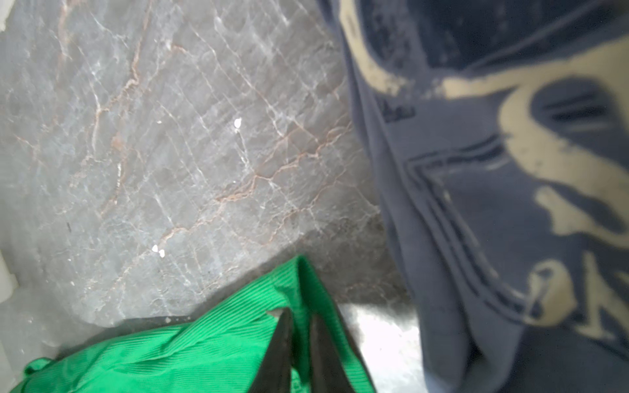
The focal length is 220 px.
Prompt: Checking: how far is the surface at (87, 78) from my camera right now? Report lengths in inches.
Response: 6.0 inches

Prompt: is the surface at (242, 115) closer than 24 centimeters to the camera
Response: Yes

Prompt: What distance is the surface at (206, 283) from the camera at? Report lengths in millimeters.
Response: 139 millimeters

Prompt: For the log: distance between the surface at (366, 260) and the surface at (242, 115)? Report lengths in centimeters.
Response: 8.4 centimeters

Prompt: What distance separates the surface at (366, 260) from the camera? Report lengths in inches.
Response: 3.7 inches

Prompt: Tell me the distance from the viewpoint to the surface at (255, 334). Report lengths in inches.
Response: 4.7 inches

